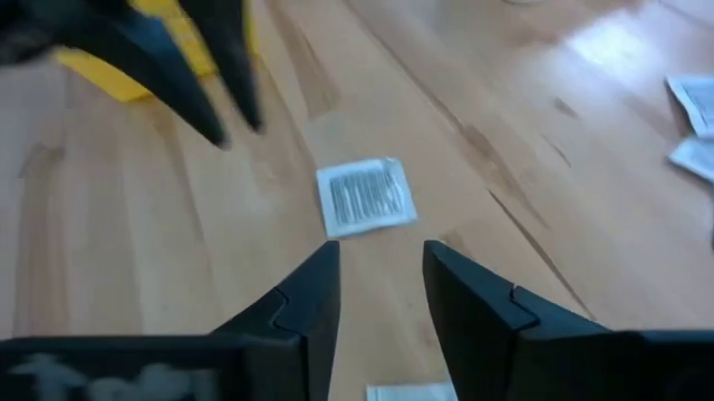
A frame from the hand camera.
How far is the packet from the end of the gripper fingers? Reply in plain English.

Approximately 12.5 cm.

